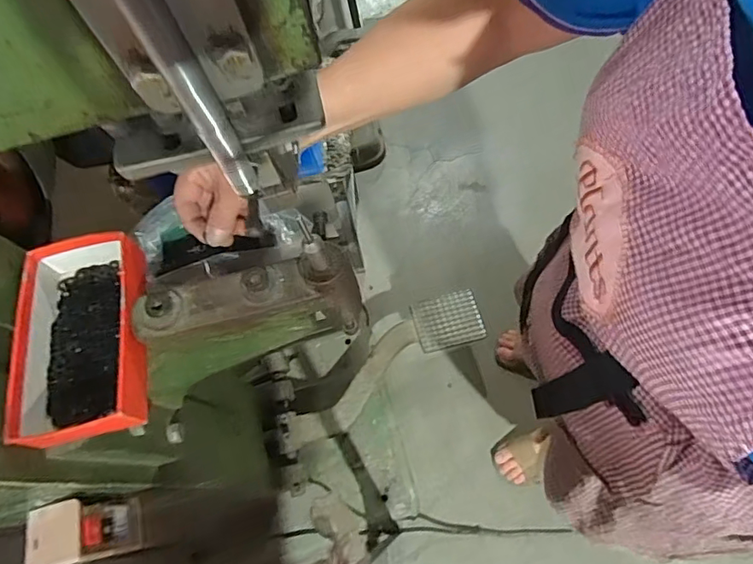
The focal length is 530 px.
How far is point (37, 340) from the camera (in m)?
0.408
